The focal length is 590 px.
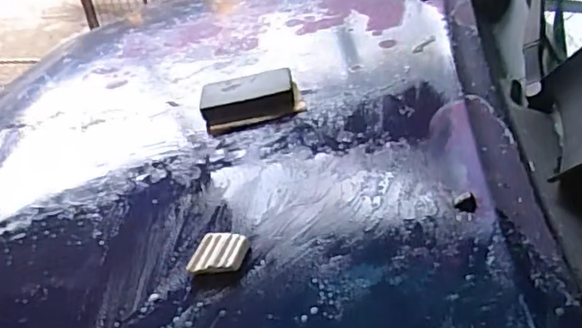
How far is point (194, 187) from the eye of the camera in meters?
0.771

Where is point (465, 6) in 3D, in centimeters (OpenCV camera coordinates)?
(30.8, -27.8, 104.3)

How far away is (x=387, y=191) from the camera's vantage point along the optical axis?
684 millimetres

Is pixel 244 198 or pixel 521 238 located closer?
pixel 521 238

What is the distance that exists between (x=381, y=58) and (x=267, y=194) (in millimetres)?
355

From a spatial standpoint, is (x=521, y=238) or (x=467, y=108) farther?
(x=467, y=108)

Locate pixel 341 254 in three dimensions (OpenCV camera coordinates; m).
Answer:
(0.053, 0.095, 0.620)

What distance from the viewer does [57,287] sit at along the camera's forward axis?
2.231 feet

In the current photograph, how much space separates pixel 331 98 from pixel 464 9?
33.9cm

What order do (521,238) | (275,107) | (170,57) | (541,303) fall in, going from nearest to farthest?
(541,303) → (521,238) → (275,107) → (170,57)

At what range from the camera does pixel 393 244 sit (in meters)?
0.619

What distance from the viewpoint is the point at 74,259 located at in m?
0.710

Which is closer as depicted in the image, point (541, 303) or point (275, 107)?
point (541, 303)

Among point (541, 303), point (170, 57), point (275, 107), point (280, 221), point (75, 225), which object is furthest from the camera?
point (170, 57)

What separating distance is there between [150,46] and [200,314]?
29.26 inches

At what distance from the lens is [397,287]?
0.576 m

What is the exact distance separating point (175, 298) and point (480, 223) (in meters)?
0.329

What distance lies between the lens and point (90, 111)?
1.035 m

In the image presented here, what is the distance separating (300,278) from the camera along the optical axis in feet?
1.983

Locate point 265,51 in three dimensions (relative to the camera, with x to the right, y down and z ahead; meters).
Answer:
(-0.046, -0.199, 1.044)

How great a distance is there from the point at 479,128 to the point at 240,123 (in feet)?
1.094

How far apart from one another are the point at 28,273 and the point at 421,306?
470mm

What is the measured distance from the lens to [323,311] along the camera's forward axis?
0.567m
